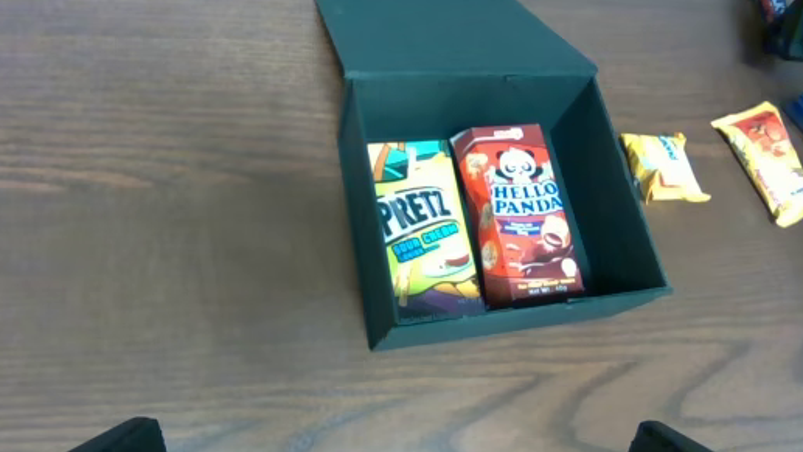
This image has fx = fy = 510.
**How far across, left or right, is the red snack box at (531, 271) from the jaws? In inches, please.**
The lateral offset of the red snack box at (531, 271) from the gripper fingertips is 4in to the right.

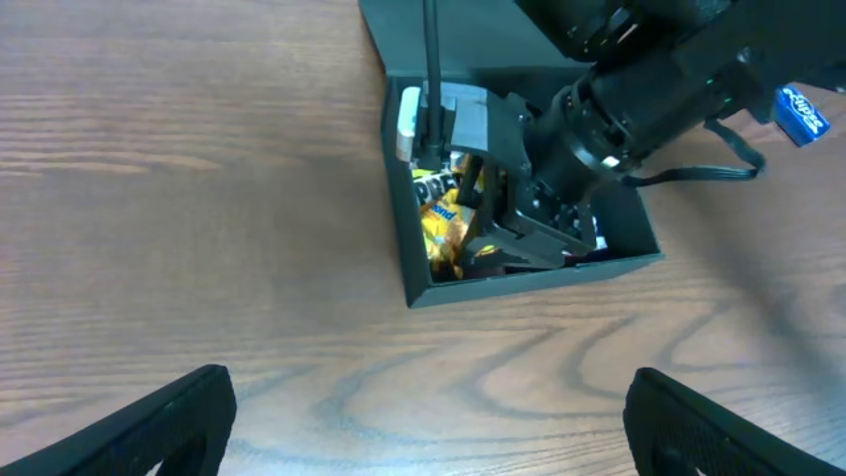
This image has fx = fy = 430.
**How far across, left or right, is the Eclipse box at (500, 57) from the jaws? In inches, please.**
The lateral offset of the Eclipse box at (500, 57) from the gripper fingertips is 3in to the right.

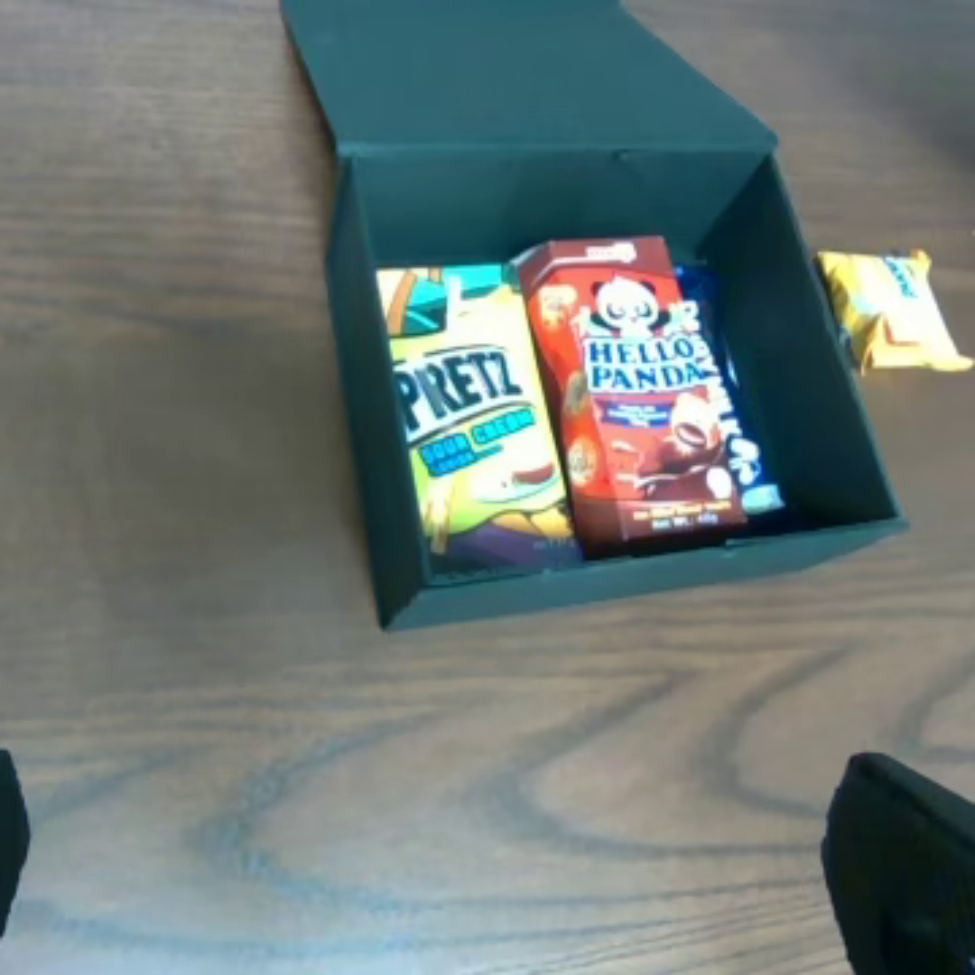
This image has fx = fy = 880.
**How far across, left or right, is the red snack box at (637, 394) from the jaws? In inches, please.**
The lateral offset of the red snack box at (637, 394) from the gripper fingertips is 4in to the right.

